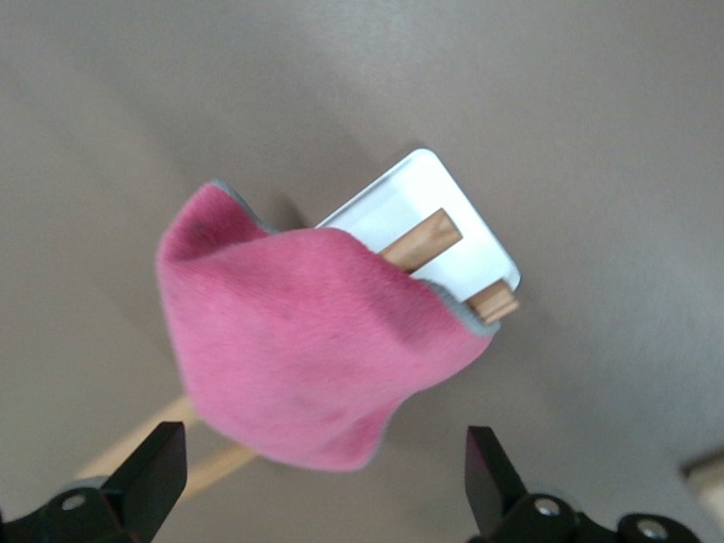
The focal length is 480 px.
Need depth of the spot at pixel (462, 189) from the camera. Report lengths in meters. 0.299
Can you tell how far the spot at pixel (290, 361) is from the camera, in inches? 7.7
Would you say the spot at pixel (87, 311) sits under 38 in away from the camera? yes
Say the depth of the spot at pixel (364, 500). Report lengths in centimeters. 38.1
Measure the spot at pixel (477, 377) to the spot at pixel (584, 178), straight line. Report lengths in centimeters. 14.8
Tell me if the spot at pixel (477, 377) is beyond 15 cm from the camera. yes
